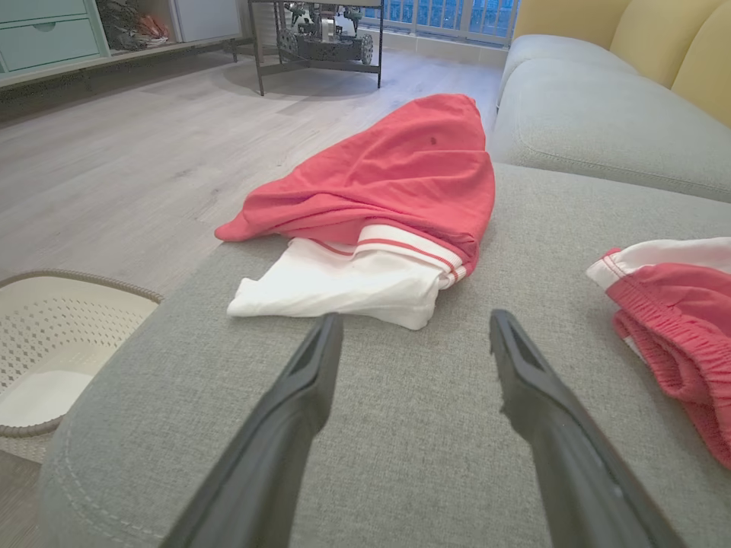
Q1. Estimate the camera's range to the surface at column 322, row 84. Report lengths in cm. Number only.
A1. 214.7

Q2. From the camera, how far is the surface at column 572, row 138, in cm? Number only.
A2. 62.0

Q3. Need depth of the surface at column 519, row 75 from the camera. Report lengths in cm. Number only.
A3. 109.7

Q4. How much is the distance from the surface at column 103, row 387 to the surface at column 605, row 282, in cm? Number only.
A4. 30.4

Q5. Depth estimate for the surface at column 605, row 282, please. Report lengths in cm. Number only.
A5. 21.3

Q6. Tell me how far into the scene the surface at column 291, row 50 sits, measured from the camera. Report lengths in cm. Number only.
A6. 241.5

